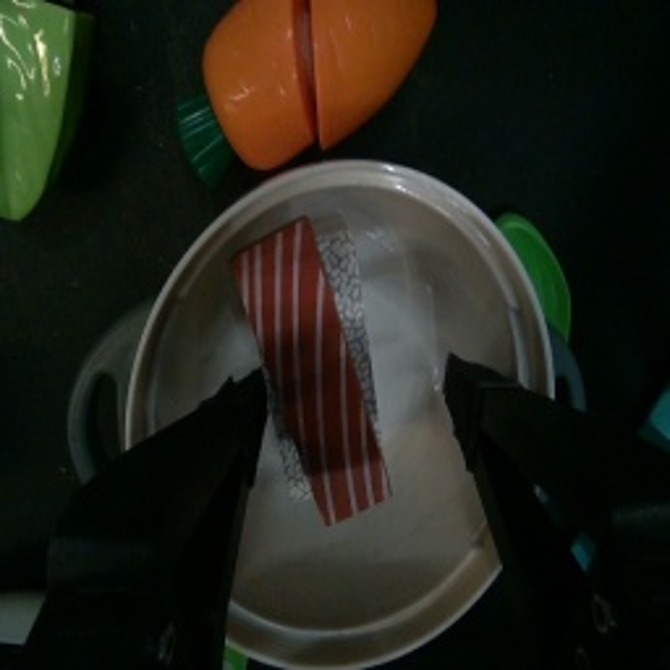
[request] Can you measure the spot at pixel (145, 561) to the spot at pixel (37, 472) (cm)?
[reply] 11.6 centimeters
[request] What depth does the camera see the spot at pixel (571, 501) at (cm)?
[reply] 8.1 centimeters
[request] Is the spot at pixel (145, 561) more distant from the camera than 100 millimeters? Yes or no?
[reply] No
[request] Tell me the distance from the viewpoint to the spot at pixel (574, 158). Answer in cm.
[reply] 15.7 centimeters
